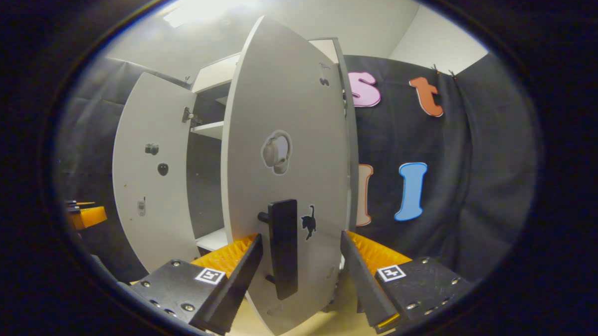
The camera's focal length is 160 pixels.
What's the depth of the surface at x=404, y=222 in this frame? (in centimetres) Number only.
56.4
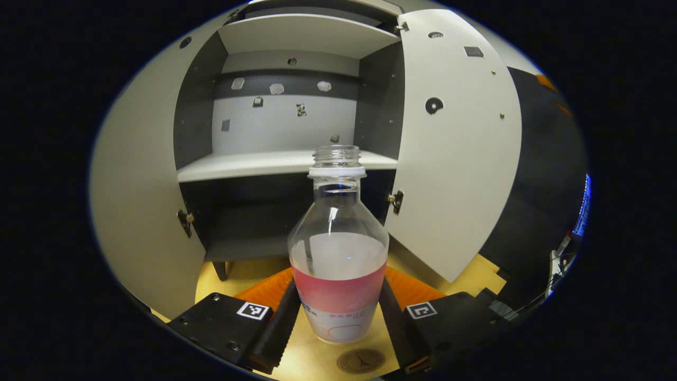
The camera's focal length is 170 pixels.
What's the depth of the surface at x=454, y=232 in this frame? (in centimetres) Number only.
22.8
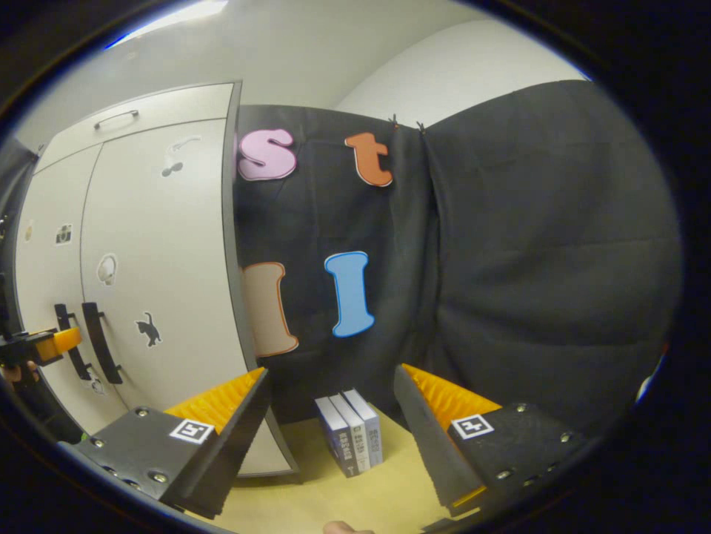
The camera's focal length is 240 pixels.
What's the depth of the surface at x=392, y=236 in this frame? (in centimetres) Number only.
78.7
